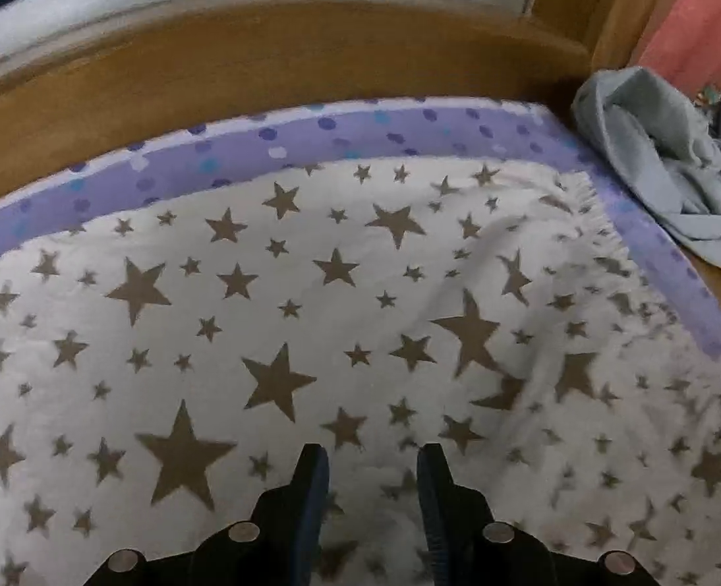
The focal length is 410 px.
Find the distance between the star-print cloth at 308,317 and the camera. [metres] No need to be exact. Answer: 0.16 metres
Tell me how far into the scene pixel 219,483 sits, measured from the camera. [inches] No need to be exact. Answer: 5 inches
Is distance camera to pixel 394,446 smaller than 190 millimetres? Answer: yes
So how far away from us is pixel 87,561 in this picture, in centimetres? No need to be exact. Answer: 9 centimetres
